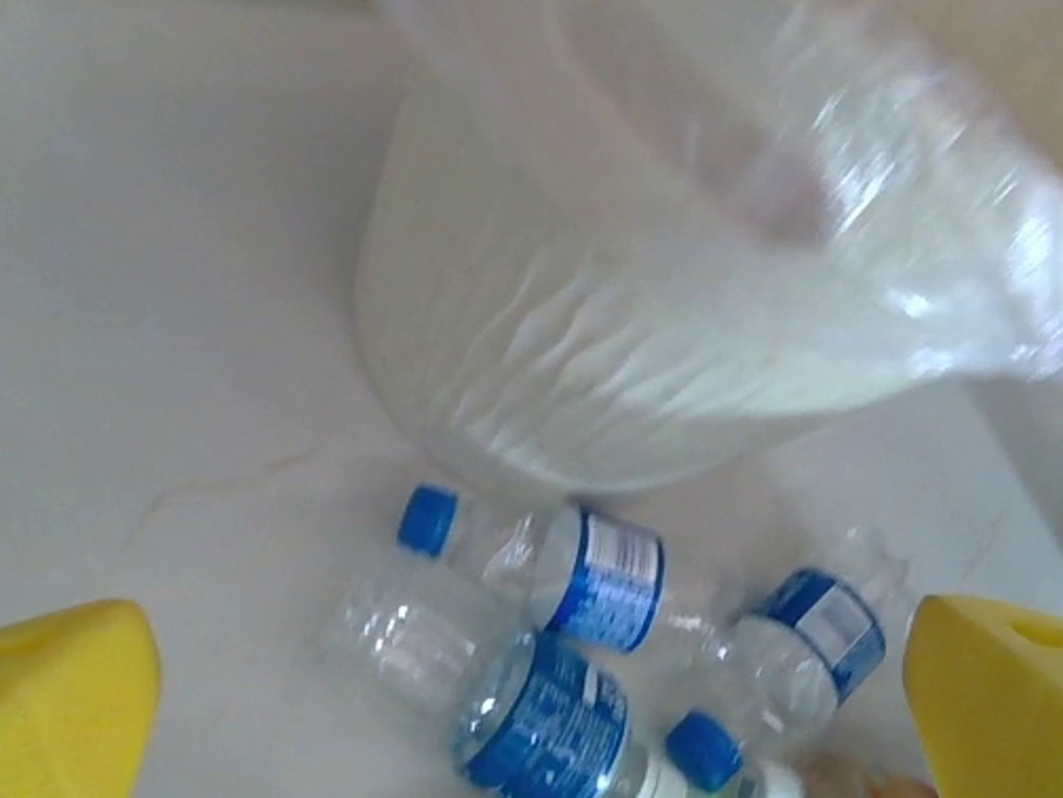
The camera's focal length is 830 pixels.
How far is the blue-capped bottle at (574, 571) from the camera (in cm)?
37.3
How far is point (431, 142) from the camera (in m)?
0.281
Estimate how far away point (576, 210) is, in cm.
21.9
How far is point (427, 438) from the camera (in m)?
0.394
